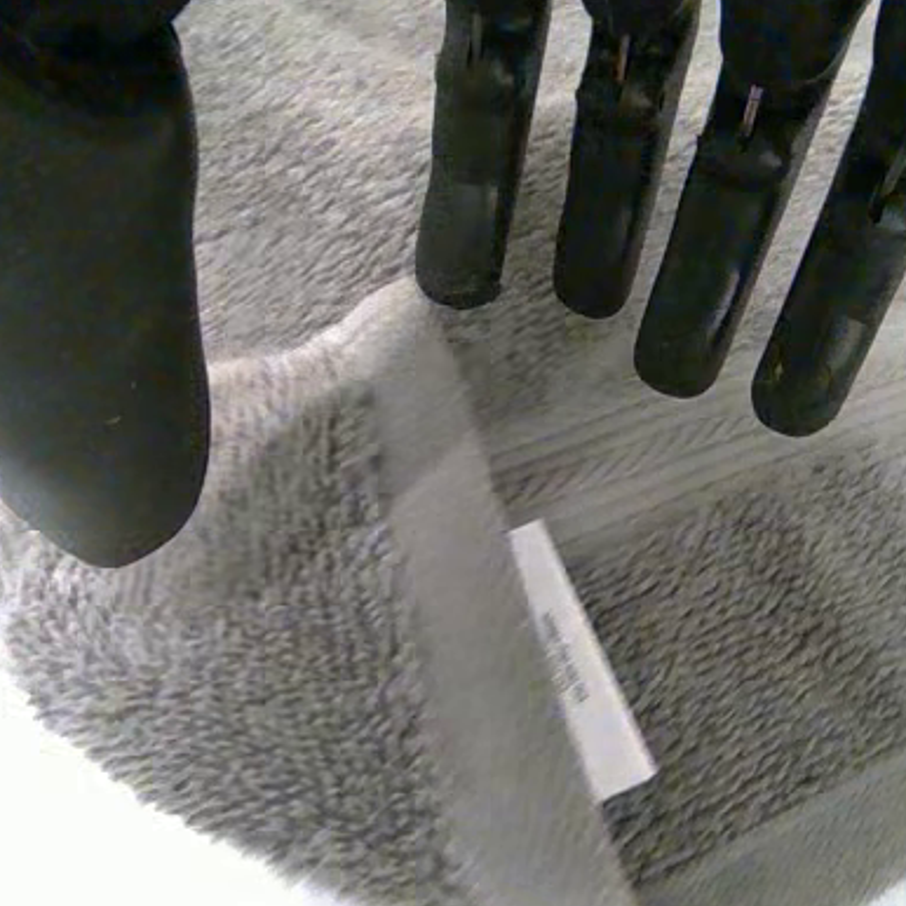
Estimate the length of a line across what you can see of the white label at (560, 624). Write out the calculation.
True size ≈ 4.7 cm
Endpoints: (522, 527), (627, 789)
Size in pixels = √((627 − 522)² + (789 − 527)²) = 282 px
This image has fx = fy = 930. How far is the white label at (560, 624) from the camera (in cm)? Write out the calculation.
Distance = focal length × true size / size in pixels = 930 × 4.7 / 282 = 15.5 cm
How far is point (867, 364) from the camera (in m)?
0.203
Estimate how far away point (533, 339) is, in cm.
18.5
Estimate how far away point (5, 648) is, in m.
0.140
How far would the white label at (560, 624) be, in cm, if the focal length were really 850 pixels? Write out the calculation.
Distance = focal length × true size / size in pixels = 850 × 4.7 / 282 = 14.2 cm
